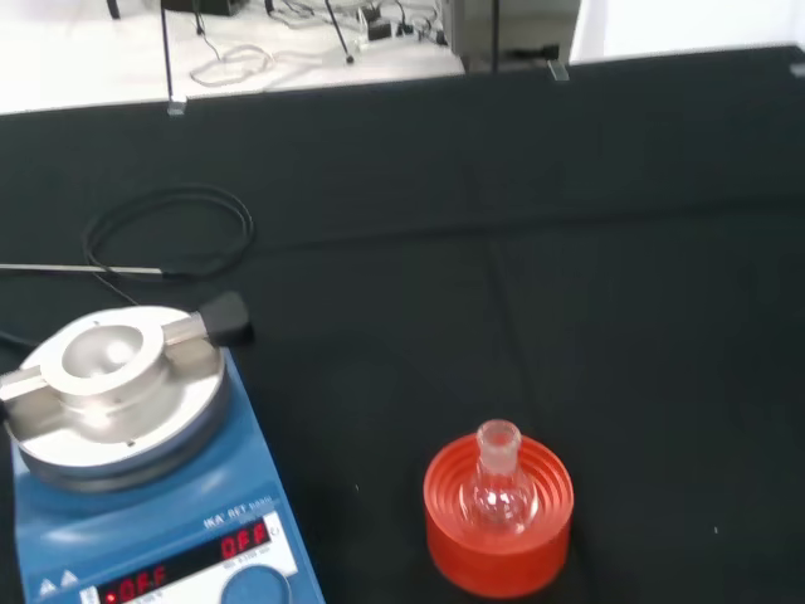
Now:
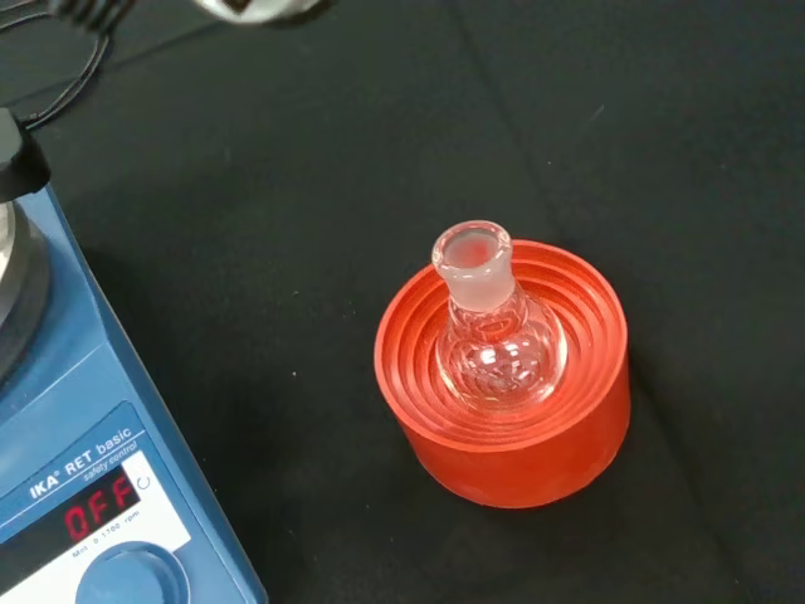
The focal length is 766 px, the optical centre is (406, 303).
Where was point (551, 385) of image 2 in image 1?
[523, 526]
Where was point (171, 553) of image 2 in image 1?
[285, 577]
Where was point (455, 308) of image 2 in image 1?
[481, 466]
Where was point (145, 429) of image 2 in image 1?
[280, 499]
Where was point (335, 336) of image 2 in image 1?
[387, 470]
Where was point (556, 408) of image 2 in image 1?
[525, 537]
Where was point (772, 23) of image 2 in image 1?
[691, 334]
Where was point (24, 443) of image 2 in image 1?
[204, 493]
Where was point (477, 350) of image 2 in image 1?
[487, 494]
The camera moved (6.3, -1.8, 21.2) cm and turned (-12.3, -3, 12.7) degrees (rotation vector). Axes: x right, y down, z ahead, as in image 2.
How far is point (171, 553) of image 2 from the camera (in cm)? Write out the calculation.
Match in image 1: (285, 577)
Lens distortion: small
Without the rotation = (285, 577) rotated by (12.3, 3, -12.7) degrees = (373, 417)
Shift in x = 373 - 171 = 202 px
Pixels from centre = 373 - 406 = -33 px
Depth = (focal length * move right - pixels from centre * move ahead) / shift = (766 * 6.3 - (-33) * 21.2) / 202 = (4825.8 - (-699.6)) / 202 = 5525.4 / 202 = 27.4 cm
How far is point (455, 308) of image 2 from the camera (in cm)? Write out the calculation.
Match in image 1: (481, 466)
Lens distortion: small
Without the rotation = (481, 466) rotated by (12.3, 3, -12.7) degrees = (535, 277)
Shift in x = 535 - 455 = 80 px
Pixels from centre = 535 - 406 = 129 px
Depth = (focal length * move right - pixels from centre * move ahead) / shift = (766 * 6.3 - 129 * 21.2) / 80 = (4825.8 - 2734.8) / 80 = 2091 / 80 = 26.1 cm
